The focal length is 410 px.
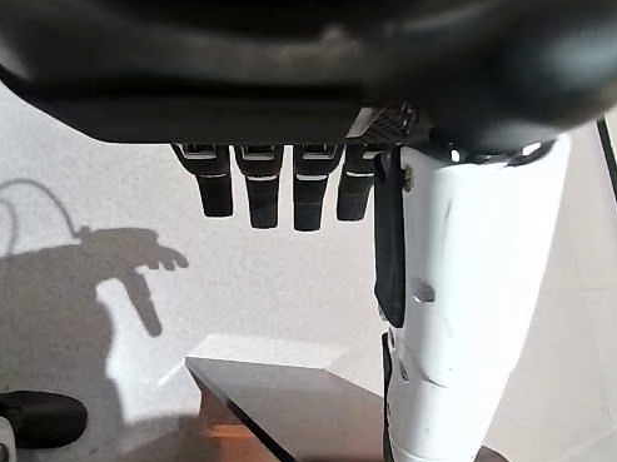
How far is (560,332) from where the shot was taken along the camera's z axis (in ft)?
3.745

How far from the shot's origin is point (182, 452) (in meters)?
0.553

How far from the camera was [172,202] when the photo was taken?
2.067 ft

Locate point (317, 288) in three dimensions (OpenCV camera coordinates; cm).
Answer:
(1.4, 10.7, 73.7)

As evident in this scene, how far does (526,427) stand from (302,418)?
2.776 feet

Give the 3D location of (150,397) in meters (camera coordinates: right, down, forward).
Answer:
(-0.224, 0.236, 0.549)

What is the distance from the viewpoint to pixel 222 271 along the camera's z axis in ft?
2.127

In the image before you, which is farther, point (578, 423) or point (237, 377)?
point (578, 423)

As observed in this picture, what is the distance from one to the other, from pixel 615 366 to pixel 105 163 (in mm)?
1504

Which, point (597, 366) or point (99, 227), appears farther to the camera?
point (597, 366)

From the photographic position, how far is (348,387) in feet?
1.917

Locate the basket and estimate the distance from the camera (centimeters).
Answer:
(304, 422), 38.5 centimeters

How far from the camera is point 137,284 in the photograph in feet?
1.880

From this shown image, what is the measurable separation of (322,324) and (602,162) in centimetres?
134.4

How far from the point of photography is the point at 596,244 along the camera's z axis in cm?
135.5

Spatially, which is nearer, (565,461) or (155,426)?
(155,426)

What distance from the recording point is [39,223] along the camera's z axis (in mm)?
526

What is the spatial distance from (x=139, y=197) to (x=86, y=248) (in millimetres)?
107
